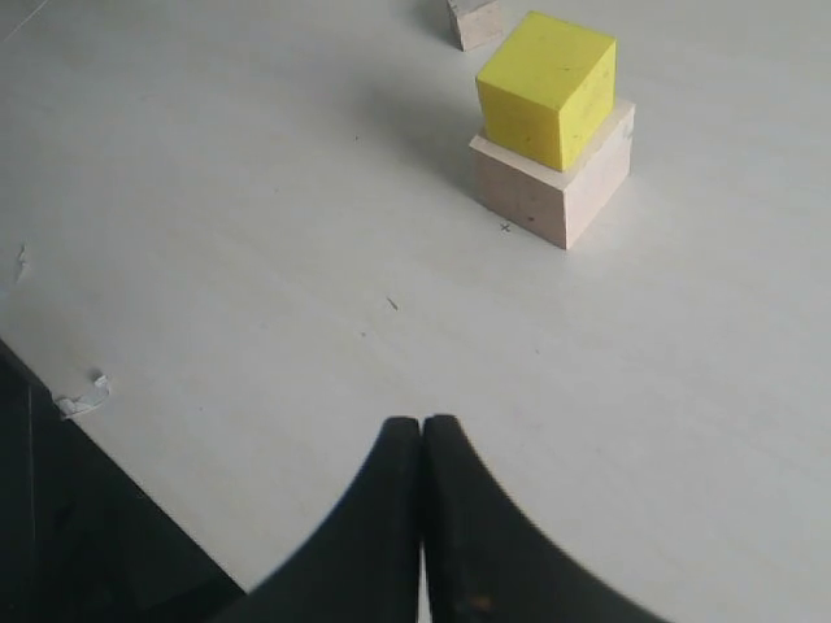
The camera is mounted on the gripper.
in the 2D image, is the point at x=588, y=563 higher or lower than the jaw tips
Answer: lower
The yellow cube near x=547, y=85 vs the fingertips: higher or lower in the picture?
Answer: higher
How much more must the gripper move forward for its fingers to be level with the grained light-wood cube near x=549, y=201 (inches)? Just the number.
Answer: 12.8
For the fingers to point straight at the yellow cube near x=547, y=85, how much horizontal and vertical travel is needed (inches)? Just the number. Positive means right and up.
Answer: (3.1, 2.1)
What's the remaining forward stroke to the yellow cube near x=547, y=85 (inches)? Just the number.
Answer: 11.4
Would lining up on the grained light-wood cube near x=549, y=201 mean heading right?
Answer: yep
